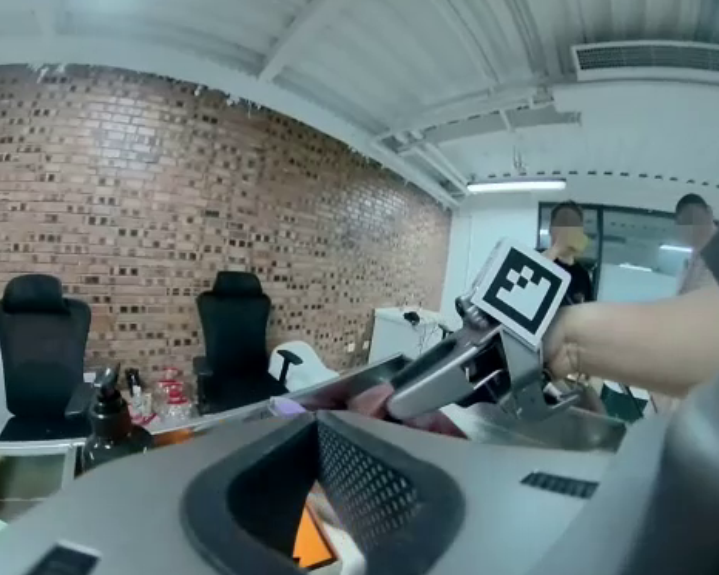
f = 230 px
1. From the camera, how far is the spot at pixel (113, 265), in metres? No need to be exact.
1.2 meters
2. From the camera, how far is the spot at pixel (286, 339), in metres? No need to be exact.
2.5 meters
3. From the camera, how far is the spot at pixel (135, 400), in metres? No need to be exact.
1.1 meters
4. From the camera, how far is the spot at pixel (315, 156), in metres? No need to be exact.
2.5 meters
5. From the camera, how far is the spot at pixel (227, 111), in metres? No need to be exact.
1.7 meters
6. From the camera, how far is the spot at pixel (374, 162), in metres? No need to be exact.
3.1 meters
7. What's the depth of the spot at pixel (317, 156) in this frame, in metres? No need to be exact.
2.5 meters
